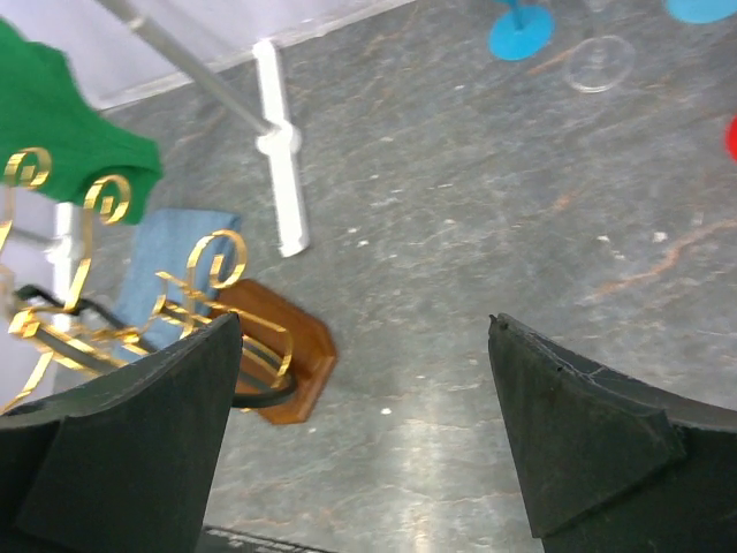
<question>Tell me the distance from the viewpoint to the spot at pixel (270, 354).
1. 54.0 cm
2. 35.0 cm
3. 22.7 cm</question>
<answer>1.</answer>
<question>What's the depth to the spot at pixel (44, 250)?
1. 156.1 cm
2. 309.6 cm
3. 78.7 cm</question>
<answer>3.</answer>
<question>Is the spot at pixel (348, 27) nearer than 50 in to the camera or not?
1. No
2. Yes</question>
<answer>2.</answer>
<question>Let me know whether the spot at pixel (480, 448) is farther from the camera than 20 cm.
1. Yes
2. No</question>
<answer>1.</answer>
